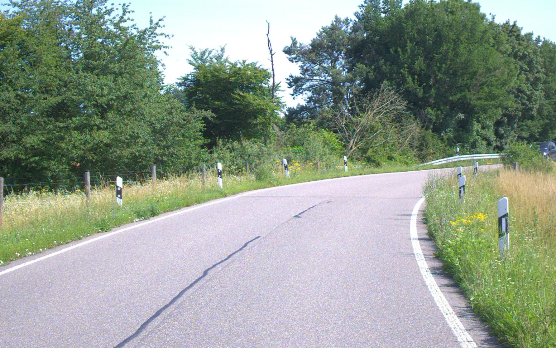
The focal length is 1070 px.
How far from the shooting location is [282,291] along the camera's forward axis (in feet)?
38.3

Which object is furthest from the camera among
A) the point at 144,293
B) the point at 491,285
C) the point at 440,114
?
the point at 440,114

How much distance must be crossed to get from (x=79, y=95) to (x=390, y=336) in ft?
142

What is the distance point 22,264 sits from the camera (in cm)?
1501

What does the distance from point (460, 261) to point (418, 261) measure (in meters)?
1.98

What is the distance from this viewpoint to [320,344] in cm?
847

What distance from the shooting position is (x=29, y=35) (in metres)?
50.4

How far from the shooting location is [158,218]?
2314 centimetres

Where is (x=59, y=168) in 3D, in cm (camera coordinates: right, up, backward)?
(-1035, 26, -5053)

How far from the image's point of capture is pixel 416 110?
7601 cm

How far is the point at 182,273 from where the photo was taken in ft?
43.9

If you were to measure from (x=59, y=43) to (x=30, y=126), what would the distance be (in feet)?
14.2

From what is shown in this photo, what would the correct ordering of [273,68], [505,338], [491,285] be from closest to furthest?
[505,338], [491,285], [273,68]

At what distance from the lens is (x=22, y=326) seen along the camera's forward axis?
9592 mm

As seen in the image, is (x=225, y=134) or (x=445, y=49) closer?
(x=225, y=134)

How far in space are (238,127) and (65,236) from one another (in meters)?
44.1

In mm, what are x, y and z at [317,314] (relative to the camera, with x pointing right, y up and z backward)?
(369, -1309, -10039)

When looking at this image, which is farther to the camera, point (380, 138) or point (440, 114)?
point (440, 114)

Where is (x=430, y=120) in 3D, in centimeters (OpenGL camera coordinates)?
(1074, 371, -7531)

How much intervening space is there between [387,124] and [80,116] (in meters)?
24.3

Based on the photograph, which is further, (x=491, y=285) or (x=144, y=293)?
(x=144, y=293)

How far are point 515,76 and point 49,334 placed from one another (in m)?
73.1

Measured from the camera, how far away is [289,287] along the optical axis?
1198 centimetres
